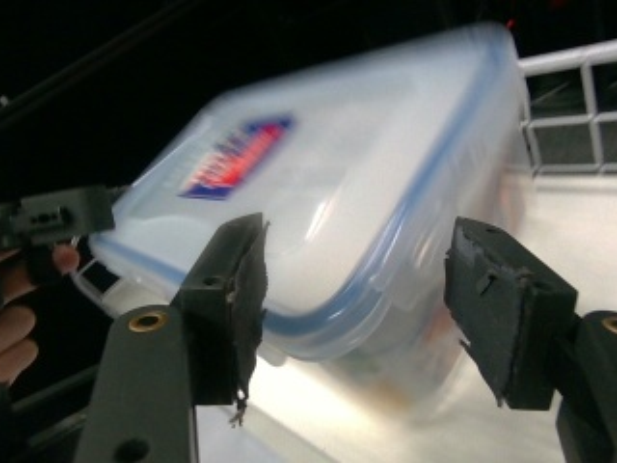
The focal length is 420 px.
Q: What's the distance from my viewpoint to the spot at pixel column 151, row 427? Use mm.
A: The spot at pixel column 151, row 427 sits about 50 millimetres away.
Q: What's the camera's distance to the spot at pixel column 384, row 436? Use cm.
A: Looks like 33.1 centimetres.
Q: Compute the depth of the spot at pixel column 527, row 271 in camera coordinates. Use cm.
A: About 7.6 centimetres from the camera.
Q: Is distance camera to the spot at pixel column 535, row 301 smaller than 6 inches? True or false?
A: True.
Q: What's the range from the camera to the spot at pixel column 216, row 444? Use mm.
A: Its depth is about 424 millimetres.
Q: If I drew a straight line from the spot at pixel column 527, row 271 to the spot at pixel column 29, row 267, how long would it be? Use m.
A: I'd say 0.301 metres.
